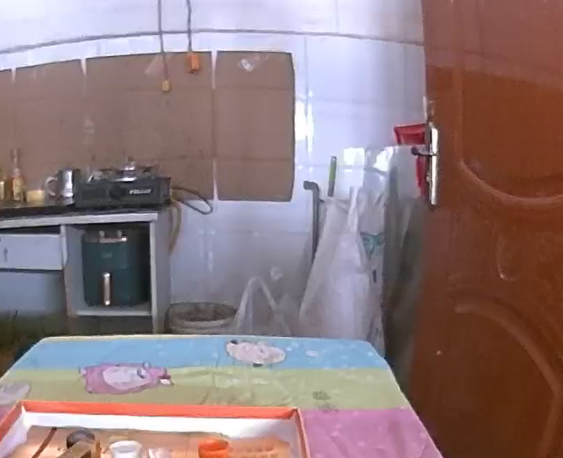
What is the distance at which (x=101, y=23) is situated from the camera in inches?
88.03

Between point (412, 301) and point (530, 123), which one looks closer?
point (530, 123)

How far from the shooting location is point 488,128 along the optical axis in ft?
3.119

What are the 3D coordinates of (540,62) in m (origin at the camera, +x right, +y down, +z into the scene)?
(0.407, -0.280, 0.756)

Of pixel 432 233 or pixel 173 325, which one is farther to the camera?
pixel 173 325

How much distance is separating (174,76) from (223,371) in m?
1.843

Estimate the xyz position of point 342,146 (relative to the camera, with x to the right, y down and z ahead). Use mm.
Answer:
(273, -368, 2381)

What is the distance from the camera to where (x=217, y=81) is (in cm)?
230.3

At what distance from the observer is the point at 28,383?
62.7 cm

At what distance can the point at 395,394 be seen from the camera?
0.661m

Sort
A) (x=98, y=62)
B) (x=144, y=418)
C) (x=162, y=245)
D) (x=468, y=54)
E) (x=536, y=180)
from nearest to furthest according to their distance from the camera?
(x=144, y=418)
(x=536, y=180)
(x=468, y=54)
(x=162, y=245)
(x=98, y=62)

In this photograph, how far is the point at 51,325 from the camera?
204.0 cm

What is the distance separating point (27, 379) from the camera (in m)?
0.642

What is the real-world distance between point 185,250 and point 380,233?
0.929m

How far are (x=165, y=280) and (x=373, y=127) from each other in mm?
1131

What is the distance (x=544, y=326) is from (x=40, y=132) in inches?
85.51

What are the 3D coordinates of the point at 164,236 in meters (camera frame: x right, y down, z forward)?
(-0.430, 0.024, 1.981)

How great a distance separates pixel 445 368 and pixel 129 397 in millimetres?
739

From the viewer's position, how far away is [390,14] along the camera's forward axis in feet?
7.656

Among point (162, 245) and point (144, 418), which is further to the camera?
point (162, 245)

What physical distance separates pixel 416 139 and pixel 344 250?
51.8 centimetres

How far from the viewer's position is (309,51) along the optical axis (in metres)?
2.326

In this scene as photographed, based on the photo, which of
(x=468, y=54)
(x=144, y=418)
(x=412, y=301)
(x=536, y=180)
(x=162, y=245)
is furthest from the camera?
(x=162, y=245)
